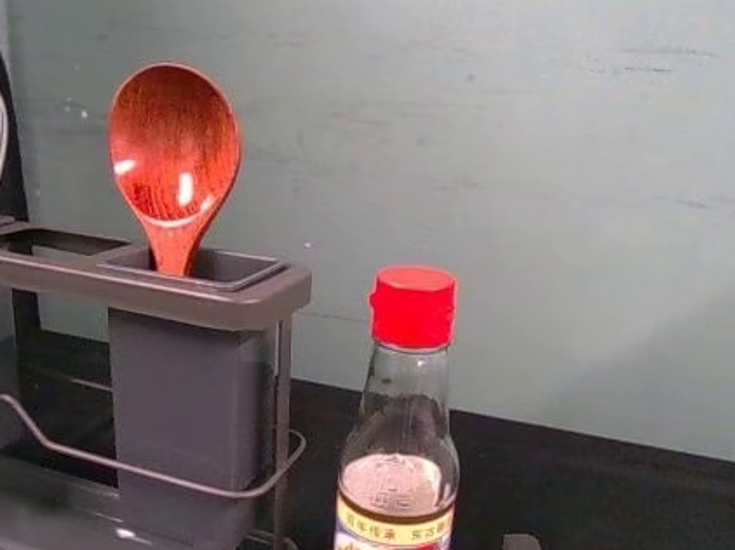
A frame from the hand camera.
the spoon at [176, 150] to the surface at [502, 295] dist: 23 inches
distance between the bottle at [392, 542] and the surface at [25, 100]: 35 inches
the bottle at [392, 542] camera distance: 10 inches
